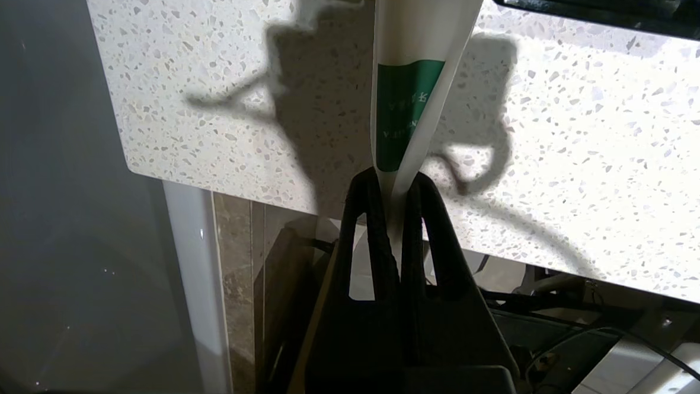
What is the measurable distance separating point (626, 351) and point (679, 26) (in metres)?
0.362

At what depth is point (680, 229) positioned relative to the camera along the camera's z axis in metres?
0.210

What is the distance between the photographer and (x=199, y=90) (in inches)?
8.57

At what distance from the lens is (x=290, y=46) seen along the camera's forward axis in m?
0.193

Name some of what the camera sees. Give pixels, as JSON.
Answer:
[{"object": "green label", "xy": [403, 112]}]

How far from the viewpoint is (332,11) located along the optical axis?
180mm

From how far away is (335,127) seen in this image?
21.5 centimetres

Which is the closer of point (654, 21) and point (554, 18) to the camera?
point (654, 21)

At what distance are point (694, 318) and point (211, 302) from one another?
711mm

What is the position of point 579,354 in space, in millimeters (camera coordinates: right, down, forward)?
(234, 160, 386)

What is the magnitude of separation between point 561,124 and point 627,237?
8.6 cm

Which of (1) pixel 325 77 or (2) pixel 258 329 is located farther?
(2) pixel 258 329

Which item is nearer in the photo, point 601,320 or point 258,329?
point 601,320

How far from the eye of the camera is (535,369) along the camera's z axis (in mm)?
417

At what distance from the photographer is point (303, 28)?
0.187m

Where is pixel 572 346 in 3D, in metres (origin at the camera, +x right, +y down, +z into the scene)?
(0.225, 0.151, 0.383)

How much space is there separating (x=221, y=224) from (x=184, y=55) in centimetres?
46.6

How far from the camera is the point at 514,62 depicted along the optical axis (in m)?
0.177
